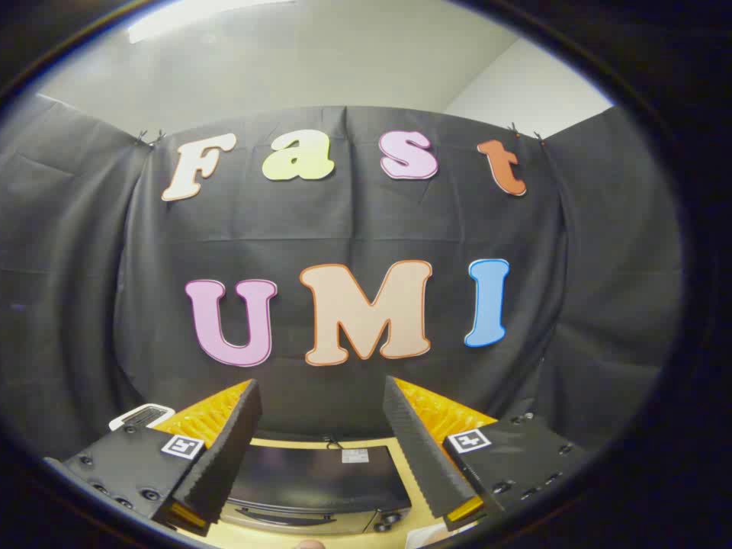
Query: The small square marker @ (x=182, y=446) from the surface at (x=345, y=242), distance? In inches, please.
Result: Roughly 25.5 in.
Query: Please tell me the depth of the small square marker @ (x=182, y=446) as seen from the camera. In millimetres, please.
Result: Roughly 46 mm.
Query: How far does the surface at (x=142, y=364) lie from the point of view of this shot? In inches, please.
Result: Roughly 21.5 in.
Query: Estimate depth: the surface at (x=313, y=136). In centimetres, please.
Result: Roughly 70.5 cm.
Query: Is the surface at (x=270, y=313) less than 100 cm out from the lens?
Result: Yes.
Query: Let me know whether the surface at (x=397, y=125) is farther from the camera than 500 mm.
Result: Yes.
